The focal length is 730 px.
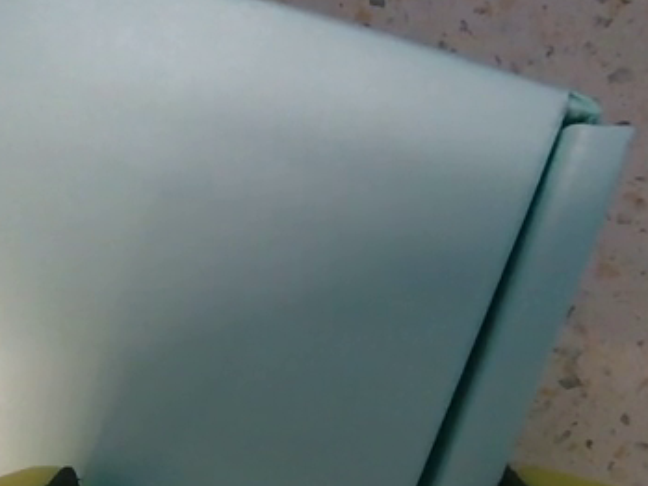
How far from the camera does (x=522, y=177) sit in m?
0.082

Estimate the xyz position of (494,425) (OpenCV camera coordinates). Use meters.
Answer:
(0.019, 0.021, 0.083)

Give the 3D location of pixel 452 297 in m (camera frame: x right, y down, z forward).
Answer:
(0.014, 0.006, 0.084)

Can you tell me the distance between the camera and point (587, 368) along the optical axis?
0.120 metres

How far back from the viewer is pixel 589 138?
8.1 centimetres

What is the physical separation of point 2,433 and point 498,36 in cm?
9.9

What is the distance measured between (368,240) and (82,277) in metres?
0.038

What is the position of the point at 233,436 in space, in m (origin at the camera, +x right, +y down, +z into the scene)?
(-0.011, 0.024, 0.090)

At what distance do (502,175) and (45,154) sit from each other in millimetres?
59

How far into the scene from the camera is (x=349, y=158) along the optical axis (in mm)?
87

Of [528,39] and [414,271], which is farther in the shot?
[528,39]

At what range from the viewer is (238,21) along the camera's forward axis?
0.092m

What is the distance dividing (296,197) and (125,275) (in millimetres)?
25

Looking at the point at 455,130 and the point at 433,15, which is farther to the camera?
the point at 433,15

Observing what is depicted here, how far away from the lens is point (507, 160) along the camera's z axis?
0.083 meters

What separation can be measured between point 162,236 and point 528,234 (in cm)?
4.5

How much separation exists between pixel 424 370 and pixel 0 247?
0.059 m

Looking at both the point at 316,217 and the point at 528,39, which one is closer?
the point at 316,217

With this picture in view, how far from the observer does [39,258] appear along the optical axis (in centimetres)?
9.6

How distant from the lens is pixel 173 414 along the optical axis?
0.091 meters

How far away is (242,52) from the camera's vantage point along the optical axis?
9.1cm
